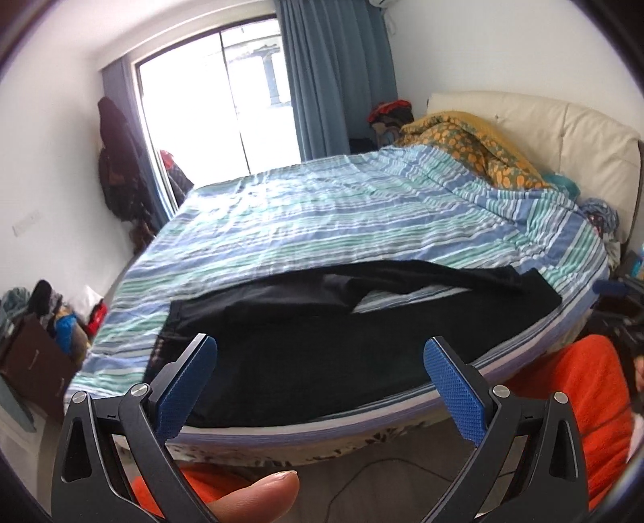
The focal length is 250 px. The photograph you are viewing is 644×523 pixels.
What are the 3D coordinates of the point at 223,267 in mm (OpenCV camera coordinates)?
(-293, 2, 729)

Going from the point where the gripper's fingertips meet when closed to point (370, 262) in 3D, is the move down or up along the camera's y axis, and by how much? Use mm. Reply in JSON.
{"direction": "up", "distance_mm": 44}

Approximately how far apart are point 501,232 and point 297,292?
2.168ft

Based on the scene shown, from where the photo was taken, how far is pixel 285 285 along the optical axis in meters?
0.61

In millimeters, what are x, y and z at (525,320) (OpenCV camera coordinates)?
(421, 110, 372)

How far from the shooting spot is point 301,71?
187.1 centimetres

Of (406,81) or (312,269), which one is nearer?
(312,269)

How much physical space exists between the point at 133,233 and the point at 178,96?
1726mm

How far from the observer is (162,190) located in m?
2.44

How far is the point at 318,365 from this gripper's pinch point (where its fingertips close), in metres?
0.30

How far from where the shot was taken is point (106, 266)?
174.9 centimetres

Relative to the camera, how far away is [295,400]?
0.35m

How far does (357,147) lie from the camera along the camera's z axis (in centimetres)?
236.1

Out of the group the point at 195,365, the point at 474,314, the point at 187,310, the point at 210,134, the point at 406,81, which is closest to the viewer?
the point at 195,365

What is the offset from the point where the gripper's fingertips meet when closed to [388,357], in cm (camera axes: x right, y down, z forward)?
(11.8, 12.0, 26.3)

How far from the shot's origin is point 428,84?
1644 millimetres

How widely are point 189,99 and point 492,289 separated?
10.895 feet

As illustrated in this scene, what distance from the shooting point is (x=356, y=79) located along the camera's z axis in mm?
2053

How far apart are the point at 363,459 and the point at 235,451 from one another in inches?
17.72

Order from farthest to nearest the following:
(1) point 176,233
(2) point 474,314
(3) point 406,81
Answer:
1. (3) point 406,81
2. (1) point 176,233
3. (2) point 474,314

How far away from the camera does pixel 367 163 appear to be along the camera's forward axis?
152.5cm

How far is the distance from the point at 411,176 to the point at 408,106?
1491 mm

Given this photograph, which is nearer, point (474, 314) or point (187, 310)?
point (474, 314)

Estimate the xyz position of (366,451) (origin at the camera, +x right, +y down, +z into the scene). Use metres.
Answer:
(0.154, 0.592, 0.627)

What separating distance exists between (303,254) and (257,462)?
0.57m

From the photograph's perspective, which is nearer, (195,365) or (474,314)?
(195,365)

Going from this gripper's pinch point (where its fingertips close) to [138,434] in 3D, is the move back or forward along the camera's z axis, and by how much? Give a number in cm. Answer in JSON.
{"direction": "back", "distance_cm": 8.5}
